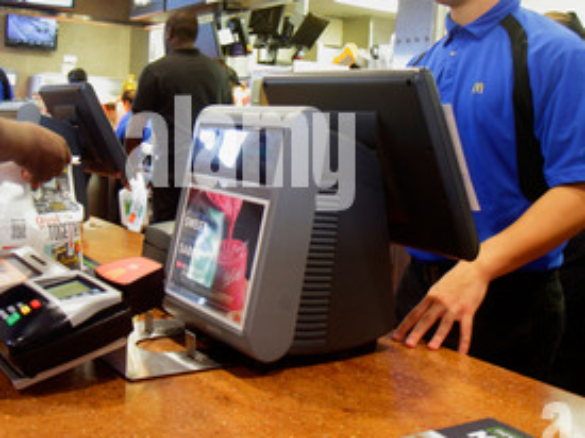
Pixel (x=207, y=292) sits 4.6 feet from the camera.
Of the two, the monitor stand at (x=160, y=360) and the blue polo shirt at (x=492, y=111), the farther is the blue polo shirt.
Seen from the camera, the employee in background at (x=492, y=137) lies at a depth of 5.6 feet.
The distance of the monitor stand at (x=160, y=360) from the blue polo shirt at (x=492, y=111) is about 2.4 feet.
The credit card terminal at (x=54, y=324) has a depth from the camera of 4.1 feet.
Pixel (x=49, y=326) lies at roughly 4.1 feet from the camera.
